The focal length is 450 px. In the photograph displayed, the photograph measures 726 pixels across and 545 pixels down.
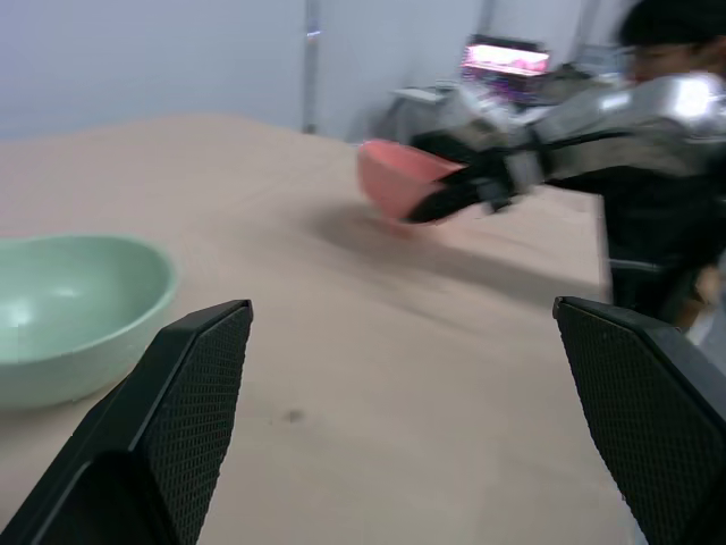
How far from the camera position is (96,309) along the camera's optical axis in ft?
0.988

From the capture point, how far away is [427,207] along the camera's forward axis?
1.348 ft

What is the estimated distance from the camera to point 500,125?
0.382 metres

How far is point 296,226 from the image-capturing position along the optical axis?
460 mm

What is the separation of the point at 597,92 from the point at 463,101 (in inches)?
4.28

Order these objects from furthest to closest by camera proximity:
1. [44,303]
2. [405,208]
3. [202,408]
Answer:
1. [405,208]
2. [44,303]
3. [202,408]

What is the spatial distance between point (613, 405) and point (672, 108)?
1.124 ft

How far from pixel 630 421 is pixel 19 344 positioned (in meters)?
0.318

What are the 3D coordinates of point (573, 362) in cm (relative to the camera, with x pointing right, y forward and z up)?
(4.5, 9.4, -1.9)

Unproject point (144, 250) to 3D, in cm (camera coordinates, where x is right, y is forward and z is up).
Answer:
(-15.1, 30.8, 1.7)

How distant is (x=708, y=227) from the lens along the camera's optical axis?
83.5 cm

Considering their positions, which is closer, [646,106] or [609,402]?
[609,402]

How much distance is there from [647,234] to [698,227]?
8.6 cm

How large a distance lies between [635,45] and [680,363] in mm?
1042

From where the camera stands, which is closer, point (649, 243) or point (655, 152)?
point (655, 152)

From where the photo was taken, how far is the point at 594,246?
0.500m

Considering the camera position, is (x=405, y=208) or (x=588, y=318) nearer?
(x=588, y=318)

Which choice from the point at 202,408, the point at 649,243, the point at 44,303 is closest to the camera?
the point at 202,408

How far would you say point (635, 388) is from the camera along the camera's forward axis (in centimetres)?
7.3

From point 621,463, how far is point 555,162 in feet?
1.098

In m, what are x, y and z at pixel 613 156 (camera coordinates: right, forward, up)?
(0.199, 0.353, 0.094)

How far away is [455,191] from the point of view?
0.393m

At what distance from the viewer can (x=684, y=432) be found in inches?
2.46
